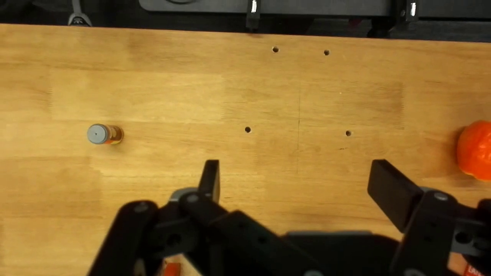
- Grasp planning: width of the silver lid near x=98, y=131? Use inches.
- 1.1 inches
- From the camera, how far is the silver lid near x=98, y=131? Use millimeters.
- 380 millimeters
